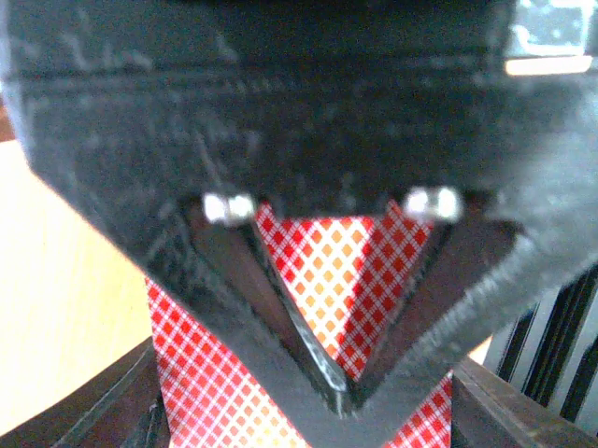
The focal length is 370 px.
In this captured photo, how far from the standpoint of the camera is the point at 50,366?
28.5 centimetres

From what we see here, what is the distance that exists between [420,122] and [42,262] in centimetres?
32.4

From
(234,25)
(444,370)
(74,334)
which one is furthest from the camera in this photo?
(74,334)

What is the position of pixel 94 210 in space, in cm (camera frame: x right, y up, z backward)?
(-2.3, 0.2, -4.1)

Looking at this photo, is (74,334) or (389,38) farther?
(74,334)

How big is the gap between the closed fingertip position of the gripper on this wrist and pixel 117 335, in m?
0.225

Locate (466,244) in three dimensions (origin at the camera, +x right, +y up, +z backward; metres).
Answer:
(0.024, -0.002, -0.050)

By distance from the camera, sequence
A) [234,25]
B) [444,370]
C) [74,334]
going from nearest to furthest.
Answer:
[234,25] → [444,370] → [74,334]

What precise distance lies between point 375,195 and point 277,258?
0.129 feet

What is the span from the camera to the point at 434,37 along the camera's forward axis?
2.9cm

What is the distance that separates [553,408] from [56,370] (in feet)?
1.153

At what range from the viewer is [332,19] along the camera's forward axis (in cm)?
2.9

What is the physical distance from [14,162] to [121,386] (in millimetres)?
292

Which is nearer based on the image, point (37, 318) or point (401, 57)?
point (401, 57)

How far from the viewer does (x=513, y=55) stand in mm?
29

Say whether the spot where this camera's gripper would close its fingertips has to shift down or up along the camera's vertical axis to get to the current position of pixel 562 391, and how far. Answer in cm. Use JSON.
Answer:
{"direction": "down", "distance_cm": 6.6}

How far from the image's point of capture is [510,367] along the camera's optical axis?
0.239 meters

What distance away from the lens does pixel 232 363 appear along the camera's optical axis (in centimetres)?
7.4

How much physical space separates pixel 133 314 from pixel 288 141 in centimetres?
27.0

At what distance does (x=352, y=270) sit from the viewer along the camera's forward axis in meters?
0.072

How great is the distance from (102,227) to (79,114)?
14 mm

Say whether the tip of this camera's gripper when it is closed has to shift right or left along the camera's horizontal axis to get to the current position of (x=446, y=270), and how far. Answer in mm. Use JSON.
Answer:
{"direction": "right", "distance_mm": 21}

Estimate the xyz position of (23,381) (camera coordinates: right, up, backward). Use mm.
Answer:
(-219, -125, -291)

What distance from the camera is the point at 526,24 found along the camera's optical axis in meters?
0.028

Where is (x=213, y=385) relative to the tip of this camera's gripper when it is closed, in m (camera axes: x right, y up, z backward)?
(-0.015, 0.006, 0.031)

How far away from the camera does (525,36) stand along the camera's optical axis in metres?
0.029

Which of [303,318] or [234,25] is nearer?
[234,25]
